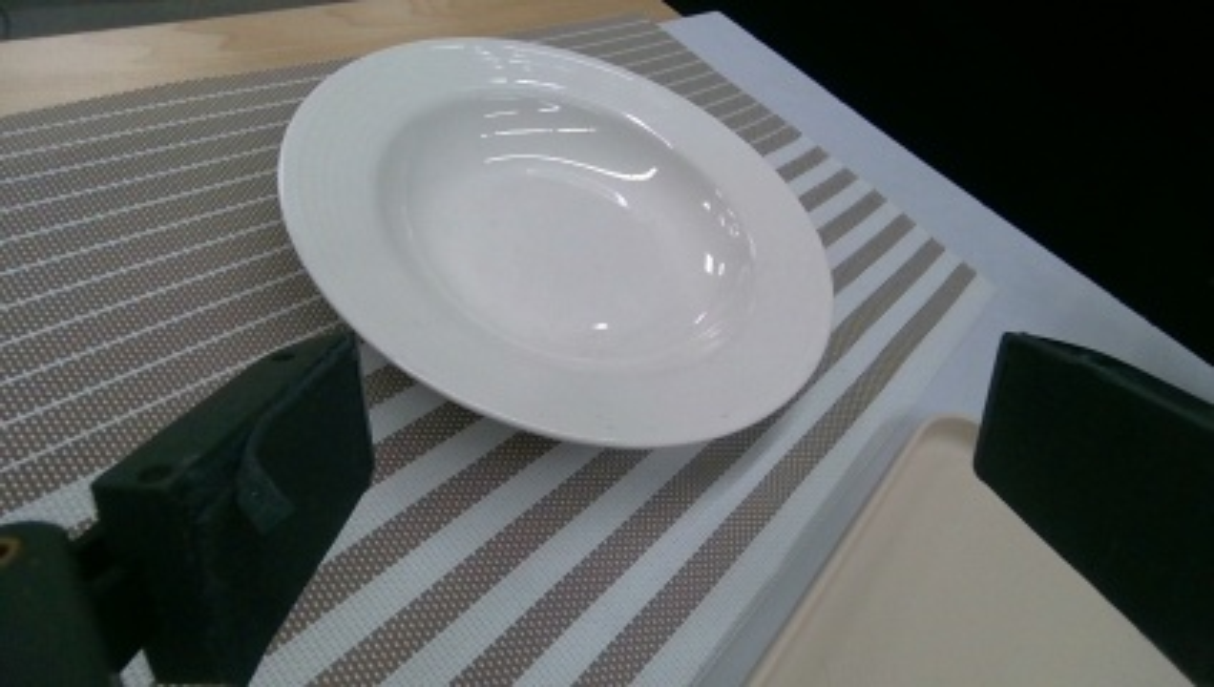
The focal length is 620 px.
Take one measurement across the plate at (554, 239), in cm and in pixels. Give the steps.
Actual span ≈ 20.3 cm
Opposite edges: (280, 151), (826, 333)
Apparent span = √((826 - 280)² + (333 - 151)²) = 576 px
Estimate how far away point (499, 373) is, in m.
0.18
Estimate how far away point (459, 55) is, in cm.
27.6
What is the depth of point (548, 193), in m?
0.28
